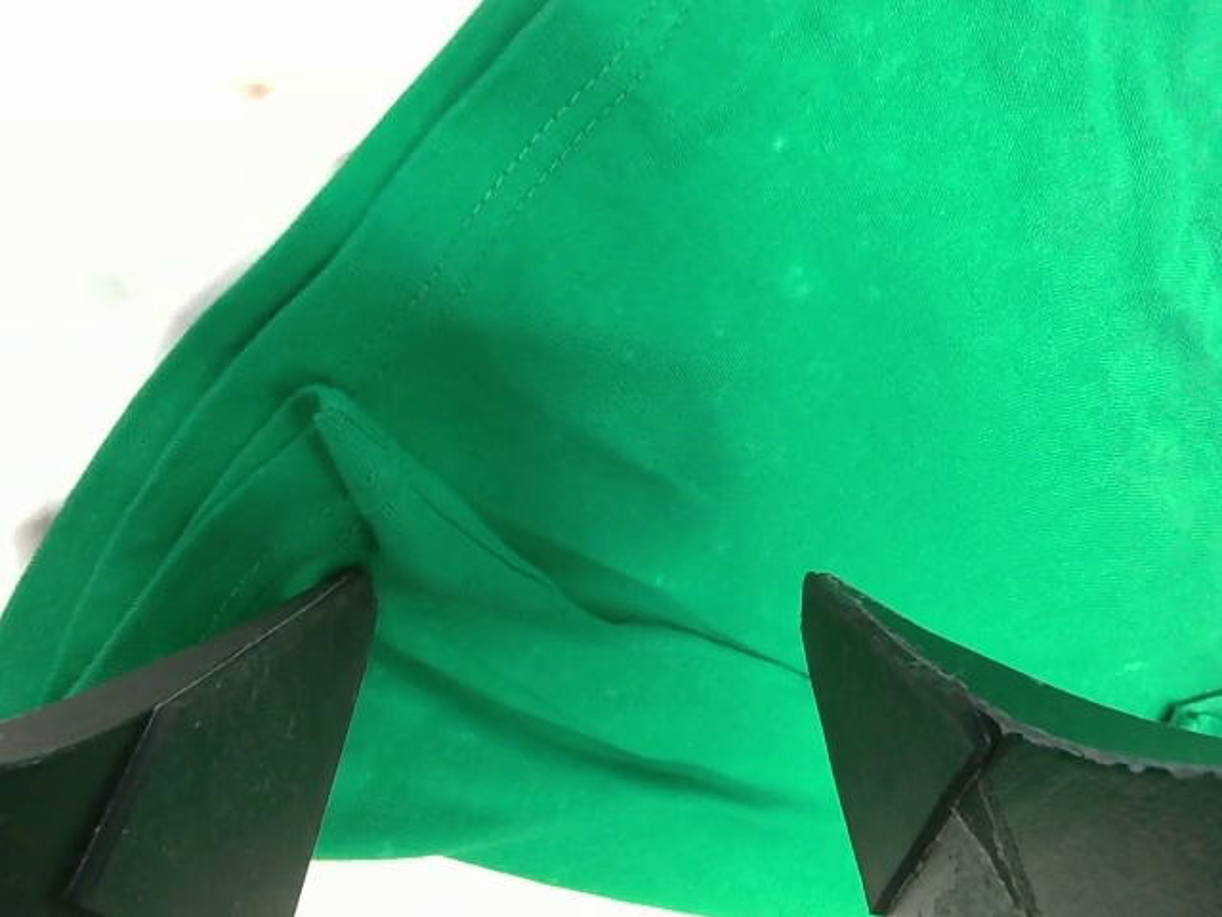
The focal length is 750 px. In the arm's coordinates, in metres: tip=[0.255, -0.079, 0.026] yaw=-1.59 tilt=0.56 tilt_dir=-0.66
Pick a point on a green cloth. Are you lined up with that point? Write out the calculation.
Green cloth: at (694, 304)
Where the gripper would land: (561, 553)
Gap right in the picture ≈ 0.029 m
Gap up in the picture ≈ 0.051 m
Picture right, in the arm's axes = (cos(yaw), sin(yaw)) = (cos(-1.59), sin(-1.59)) = (-0.019, -1.000)
Picture up, in the arm's axes = (-sin(yaw), cos(yaw)) = (1.000, -0.019)
Move = gap right × picture right + gap up × picture up = 0.029 × (-0.019, -1.000) + 0.051 × (1.000, -0.019) = (0.050, -0.030) m
Goal = tip + move = (0.255, -0.079) + (0.050, -0.030) = (0.305, -0.109) m
Length of the move = √(0.050² + (-0.030)²) = 0.058 m
Lined up (within 0.02 m)? 0.058 ≥ 0.02, so no
